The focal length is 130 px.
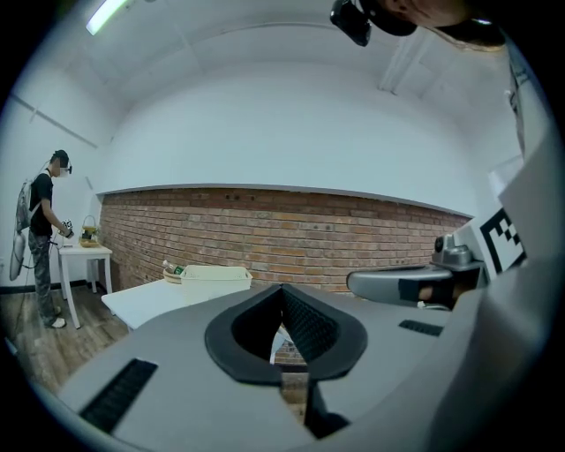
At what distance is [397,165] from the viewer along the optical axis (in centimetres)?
72.8

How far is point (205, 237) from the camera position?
0.904 metres

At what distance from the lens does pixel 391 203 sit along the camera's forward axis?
33.88 inches

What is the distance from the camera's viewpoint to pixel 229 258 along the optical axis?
34.44 inches

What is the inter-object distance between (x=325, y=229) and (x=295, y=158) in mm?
498

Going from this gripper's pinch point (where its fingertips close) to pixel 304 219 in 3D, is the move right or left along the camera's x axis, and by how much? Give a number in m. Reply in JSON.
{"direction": "right", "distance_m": 0.155}

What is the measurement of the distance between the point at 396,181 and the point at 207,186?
1.335 meters

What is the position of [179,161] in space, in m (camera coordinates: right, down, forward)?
(-0.781, -0.488, 0.837)

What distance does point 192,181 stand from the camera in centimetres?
80.8

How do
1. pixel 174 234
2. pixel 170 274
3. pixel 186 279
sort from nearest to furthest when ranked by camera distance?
pixel 186 279
pixel 170 274
pixel 174 234

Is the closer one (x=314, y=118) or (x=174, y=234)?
(x=314, y=118)

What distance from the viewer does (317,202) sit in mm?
889

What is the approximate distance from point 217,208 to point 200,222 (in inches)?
6.83

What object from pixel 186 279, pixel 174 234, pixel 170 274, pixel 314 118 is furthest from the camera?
pixel 174 234

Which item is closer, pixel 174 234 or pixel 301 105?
pixel 301 105

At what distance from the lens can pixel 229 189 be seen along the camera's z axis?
3.070 feet

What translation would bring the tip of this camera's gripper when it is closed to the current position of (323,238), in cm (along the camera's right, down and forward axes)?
(28.3, 4.9, 74.8)

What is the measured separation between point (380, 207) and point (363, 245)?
32.5 cm

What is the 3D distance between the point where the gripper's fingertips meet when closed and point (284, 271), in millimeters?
780

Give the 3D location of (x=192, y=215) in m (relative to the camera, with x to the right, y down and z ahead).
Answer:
(-0.678, -0.060, 0.931)

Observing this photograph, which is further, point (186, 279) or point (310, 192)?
point (310, 192)

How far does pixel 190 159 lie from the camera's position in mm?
830

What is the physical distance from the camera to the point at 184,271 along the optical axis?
597 mm

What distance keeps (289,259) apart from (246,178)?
58.0 cm

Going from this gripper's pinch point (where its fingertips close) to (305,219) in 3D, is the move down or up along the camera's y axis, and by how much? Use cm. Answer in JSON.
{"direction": "up", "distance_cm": 8.1}

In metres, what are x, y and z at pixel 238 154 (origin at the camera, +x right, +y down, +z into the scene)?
(-0.272, -0.462, 0.804)

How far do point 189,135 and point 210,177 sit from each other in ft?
1.714
